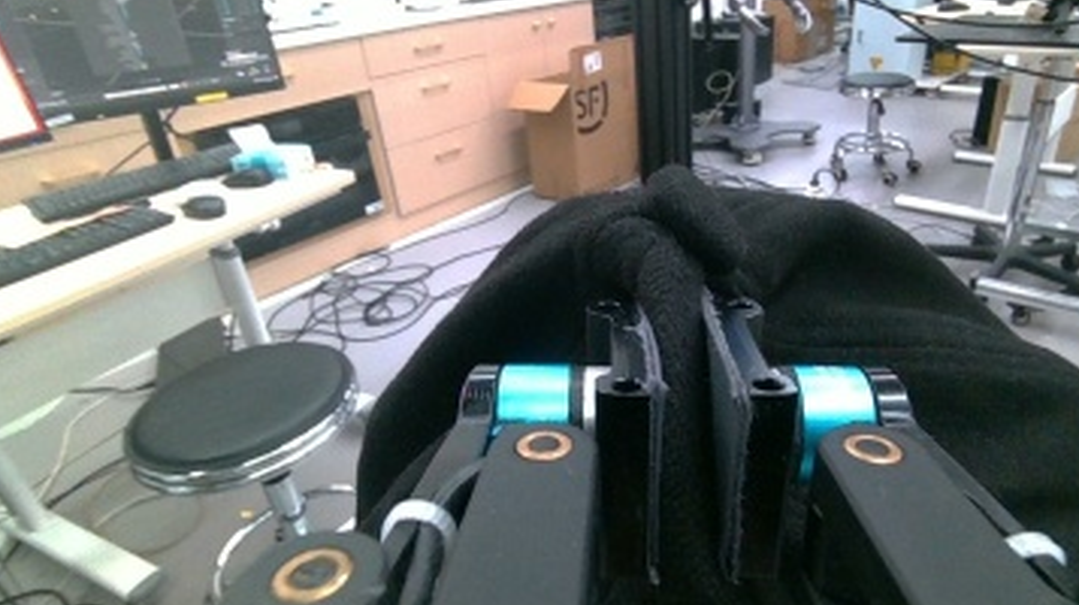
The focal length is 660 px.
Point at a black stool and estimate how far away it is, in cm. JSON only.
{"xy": [225, 428], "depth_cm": 90.0}
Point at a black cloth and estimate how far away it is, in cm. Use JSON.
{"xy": [1010, 397], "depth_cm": 14.1}
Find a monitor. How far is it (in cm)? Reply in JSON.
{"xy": [134, 34], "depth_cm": 129.7}
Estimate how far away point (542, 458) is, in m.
0.070
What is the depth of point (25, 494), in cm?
127.4
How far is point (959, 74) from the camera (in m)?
4.340
